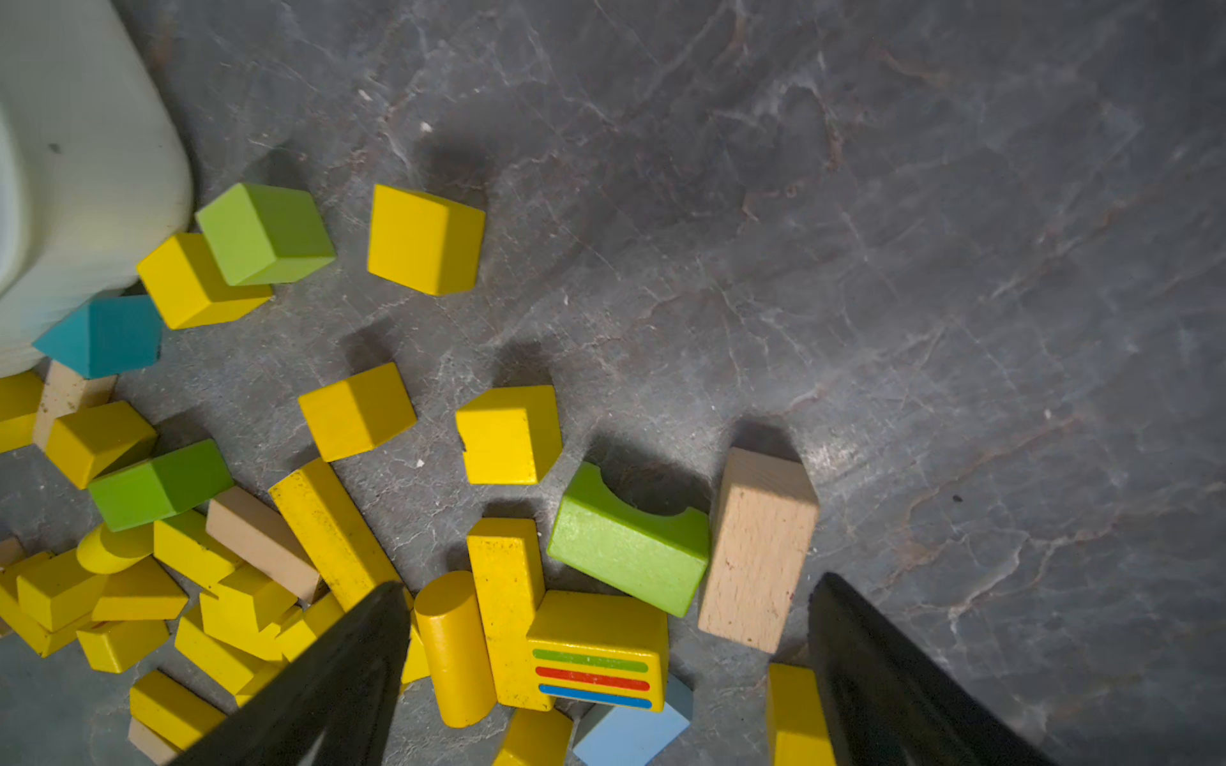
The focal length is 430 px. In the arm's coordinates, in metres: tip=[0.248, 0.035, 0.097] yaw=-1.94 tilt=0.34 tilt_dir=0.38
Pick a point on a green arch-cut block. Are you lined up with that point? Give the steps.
Green arch-cut block: pixel (627, 540)
Spot straight below the gripper: (657, 451)
Gap right in the image ≈ -0.006 m
Gap up in the image ≈ -0.023 m
Image right, in the arm's axes = (cos(yaw), sin(yaw)) = (cos(-1.94), sin(-1.94)) = (-0.361, -0.933)
Image up, in the arm's axes = (-sin(yaw), cos(yaw)) = (0.933, -0.361)
Move = gap right × image right + gap up × image up = -0.006 × (-0.361, -0.933) + (-0.023) × (0.933, -0.361) = (-0.019, 0.014) m
Target = tip + move = (0.248, 0.035) + (-0.019, 0.014) = (0.229, 0.049) m
Distance to move = √((-0.019)² + 0.014²) = 0.024 m
Lined up (within 0.02 m)? 0.024 ≥ 0.02, so no
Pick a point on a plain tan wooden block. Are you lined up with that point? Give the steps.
Plain tan wooden block: pixel (756, 550)
Spot straight below the gripper: (657, 451)
Gap right in the image ≈ 0.040 m
Gap up in the image ≈ -0.019 m
Image right, in the arm's axes = (cos(yaw), sin(yaw)) = (cos(-1.94), sin(-1.94)) = (-0.361, -0.933)
Image up, in the arm's axes = (-sin(yaw), cos(yaw)) = (0.933, -0.361)
Move = gap right × image right + gap up × image up = 0.040 × (-0.361, -0.933) + (-0.019) × (0.933, -0.361) = (-0.032, -0.030) m
Target = tip + move = (0.248, 0.035) + (-0.032, -0.030) = (0.216, 0.005) m
Distance to move = √((-0.032)² + (-0.030)²) = 0.044 m
Lined up (within 0.02 m)? 0.044 ≥ 0.02, so no
